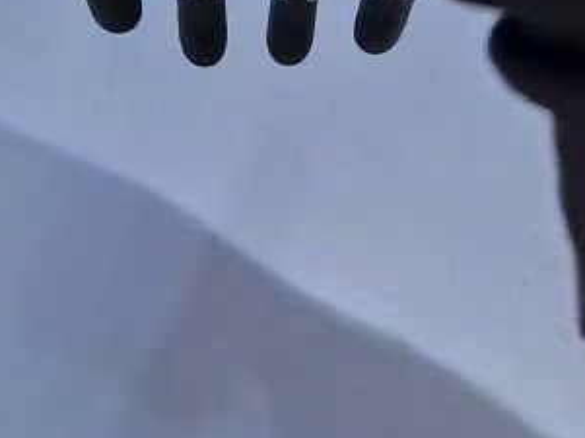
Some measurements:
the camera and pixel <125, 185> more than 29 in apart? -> No.
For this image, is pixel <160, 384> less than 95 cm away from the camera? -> Yes.
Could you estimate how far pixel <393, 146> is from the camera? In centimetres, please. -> 62.6 cm.
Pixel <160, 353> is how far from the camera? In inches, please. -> 21.1 in.
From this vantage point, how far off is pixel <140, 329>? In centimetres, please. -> 53.7 cm.
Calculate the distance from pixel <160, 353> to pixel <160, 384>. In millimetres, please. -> 27 mm.
